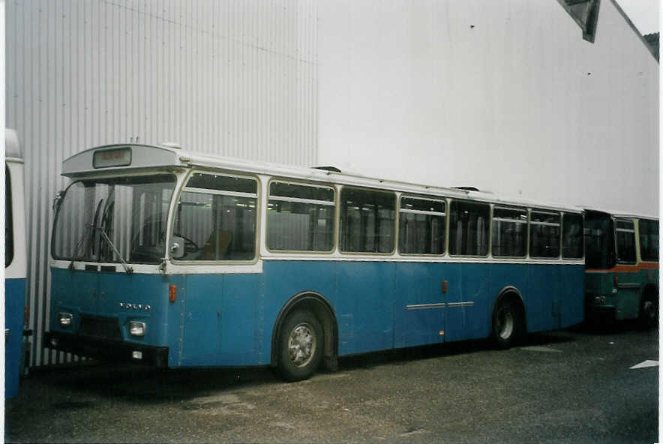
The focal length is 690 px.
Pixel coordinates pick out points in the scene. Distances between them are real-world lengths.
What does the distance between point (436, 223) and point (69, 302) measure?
17.8 ft

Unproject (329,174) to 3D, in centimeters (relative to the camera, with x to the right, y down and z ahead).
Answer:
(-2, -62, 898)

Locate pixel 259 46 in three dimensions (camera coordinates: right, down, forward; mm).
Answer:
(-1279, -3142, 12383)

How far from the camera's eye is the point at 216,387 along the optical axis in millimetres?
8297

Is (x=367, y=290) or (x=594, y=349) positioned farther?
(x=594, y=349)

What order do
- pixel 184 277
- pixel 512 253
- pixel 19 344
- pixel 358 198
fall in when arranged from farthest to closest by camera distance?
pixel 512 253
pixel 358 198
pixel 184 277
pixel 19 344

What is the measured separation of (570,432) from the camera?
6.53 meters

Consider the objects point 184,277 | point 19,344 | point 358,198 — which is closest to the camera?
point 19,344

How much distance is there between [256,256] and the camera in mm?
8047

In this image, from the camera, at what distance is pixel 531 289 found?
1270 cm

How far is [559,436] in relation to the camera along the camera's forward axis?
6395 mm

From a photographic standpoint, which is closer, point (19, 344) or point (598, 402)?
point (19, 344)

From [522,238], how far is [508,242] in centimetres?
43

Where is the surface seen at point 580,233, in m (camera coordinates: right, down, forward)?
(4.92, 0.23, 13.72)

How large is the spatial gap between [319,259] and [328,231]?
1.29 ft

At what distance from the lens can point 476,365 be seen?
34.0 ft

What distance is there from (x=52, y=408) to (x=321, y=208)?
12.6ft

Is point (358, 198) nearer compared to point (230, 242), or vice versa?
point (230, 242)

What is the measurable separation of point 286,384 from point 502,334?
5173 mm

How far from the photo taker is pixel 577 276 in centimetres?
1373

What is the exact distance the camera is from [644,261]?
588 inches

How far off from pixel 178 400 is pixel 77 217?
2.44 meters

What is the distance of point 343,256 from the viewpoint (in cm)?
920
